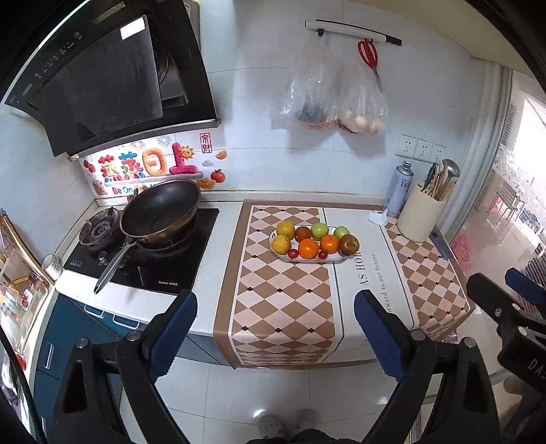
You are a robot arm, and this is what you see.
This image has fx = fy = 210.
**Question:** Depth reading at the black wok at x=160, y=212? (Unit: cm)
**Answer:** It's 72.5 cm away.

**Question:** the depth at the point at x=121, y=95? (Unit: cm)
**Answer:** Depth: 36.6 cm.

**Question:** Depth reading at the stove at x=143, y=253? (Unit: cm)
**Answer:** Around 66.3 cm.

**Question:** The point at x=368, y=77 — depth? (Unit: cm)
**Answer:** Estimated at 46.4 cm.

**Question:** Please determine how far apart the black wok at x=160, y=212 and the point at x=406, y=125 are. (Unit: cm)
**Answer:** My estimate is 101.2 cm.

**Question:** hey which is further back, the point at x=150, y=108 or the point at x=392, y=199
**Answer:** The point at x=392, y=199, it's more distant.

